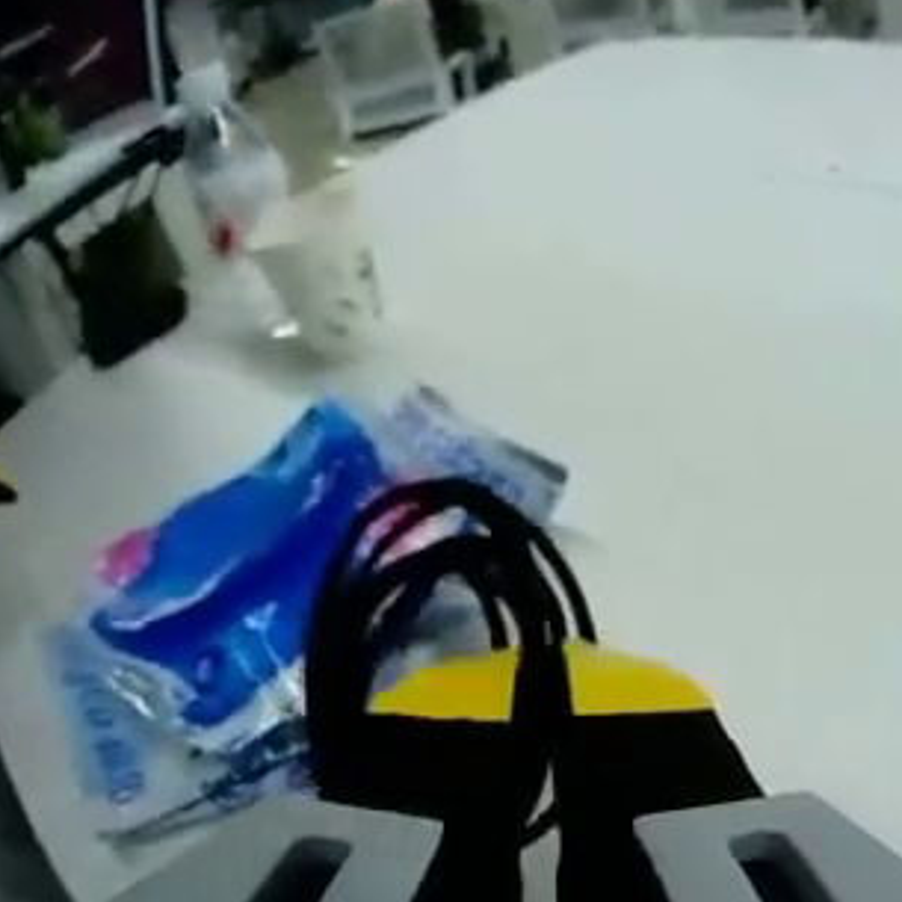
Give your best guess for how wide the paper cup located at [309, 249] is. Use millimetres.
about 55 millimetres
